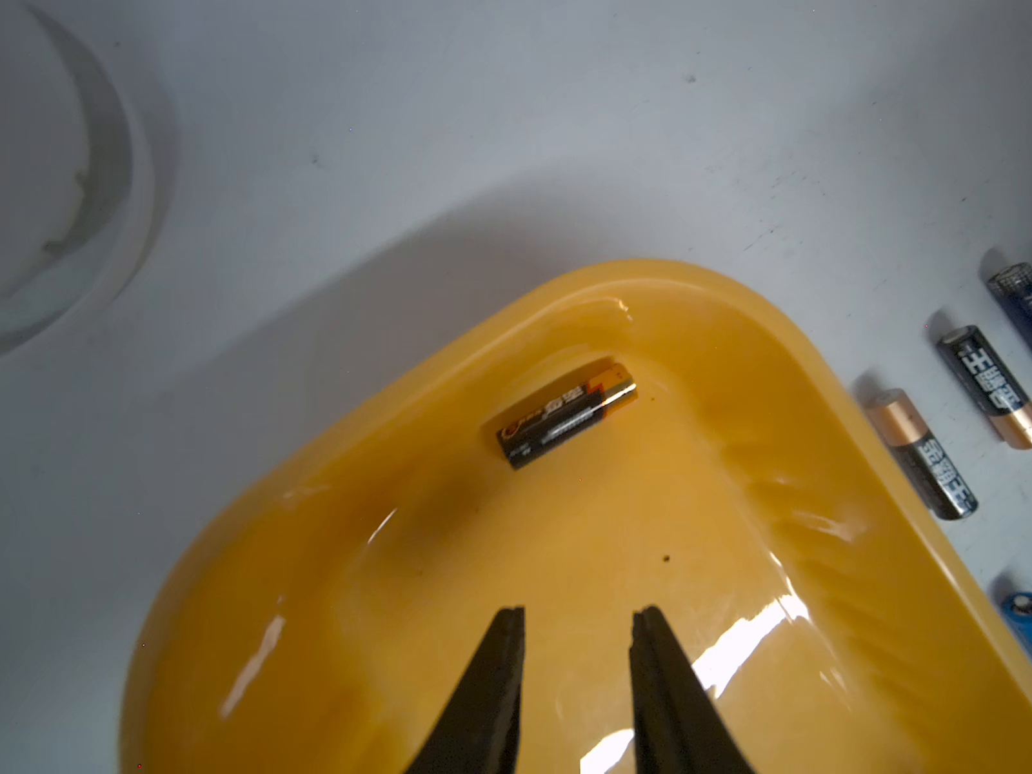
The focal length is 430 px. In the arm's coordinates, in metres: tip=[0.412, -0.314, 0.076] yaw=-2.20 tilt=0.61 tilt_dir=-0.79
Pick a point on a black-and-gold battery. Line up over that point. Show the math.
Black-and-gold battery: pixel (594, 398)
Where the gripper would land: (563, 557)
Error right in the picture ≈ 0.010 m
Error up in the picture ≈ 0.051 m
Picture right, in the arm's axes = (cos(yaw), sin(yaw)) = (cos(-2.20), sin(-2.20)) = (-0.589, -0.808)
Picture up, in the arm's axes = (-sin(yaw), cos(yaw)) = (0.808, -0.589)
Move = error right × picture right + error up × picture up = 0.010 × (-0.589, -0.808) + 0.051 × (0.808, -0.589) = (0.035, -0.038) m
Target = tip + move = (0.412, -0.314) + (0.035, -0.038) = (0.447, -0.352) m
Distance to move = √(0.035² + (-0.038)²) = 0.052 m
Lined up before the move (within 0.02 m)? 0.052 ≥ 0.02, so no
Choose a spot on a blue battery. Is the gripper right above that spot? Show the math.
Blue battery: pixel (1023, 297)
Where the gripper would land: (563, 557)
Error right in the picture ≈ 0.181 m
Error up in the picture ≈ 0.091 m
Picture right, in the arm's axes = (cos(yaw), sin(yaw)) = (cos(-2.20), sin(-2.20)) = (-0.589, -0.808)
Picture up, in the arm's axes = (-sin(yaw), cos(yaw)) = (0.808, -0.589)
Move = error right × picture right + error up × picture up = 0.181 × (-0.589, -0.808) + 0.091 × (0.808, -0.589) = (-0.033, -0.200) m
Target = tip + move = (0.412, -0.314) + (-0.033, -0.200) = (0.379, -0.514) m
Distance to move = √((-0.033)² + (-0.200)²) = 0.203 m
Lined up (within 0.02 m)? 0.203 ≥ 0.02, so no
